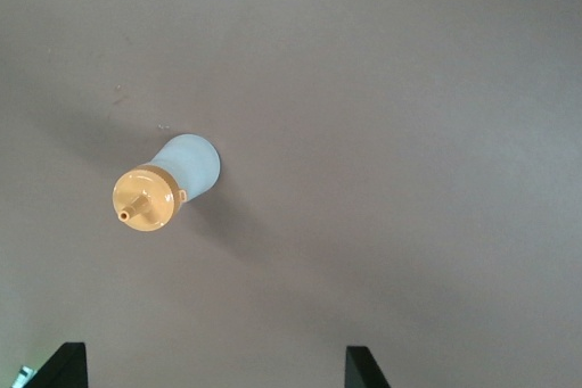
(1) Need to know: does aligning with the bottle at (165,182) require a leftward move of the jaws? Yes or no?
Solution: yes
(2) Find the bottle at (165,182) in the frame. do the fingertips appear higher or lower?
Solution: lower
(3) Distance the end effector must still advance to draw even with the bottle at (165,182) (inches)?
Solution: 7.8
